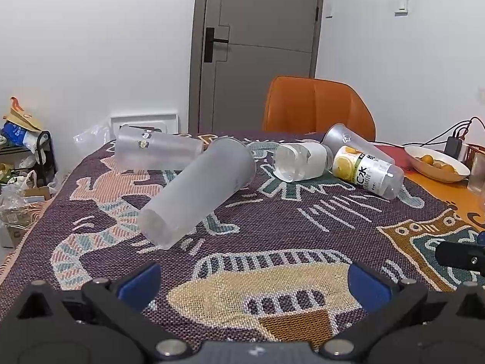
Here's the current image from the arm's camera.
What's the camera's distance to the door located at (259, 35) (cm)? About 168.6 centimetres from the camera.
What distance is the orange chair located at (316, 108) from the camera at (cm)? The orange chair located at (316, 108) sits about 105.6 centimetres away.
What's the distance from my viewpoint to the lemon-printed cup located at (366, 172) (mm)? Estimated at 473 millimetres.
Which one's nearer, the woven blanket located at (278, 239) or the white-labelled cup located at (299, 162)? The woven blanket is in front.
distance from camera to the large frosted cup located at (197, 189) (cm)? Close to 34.6 centimetres.
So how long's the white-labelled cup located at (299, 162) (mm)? I'd guess 108 millimetres.
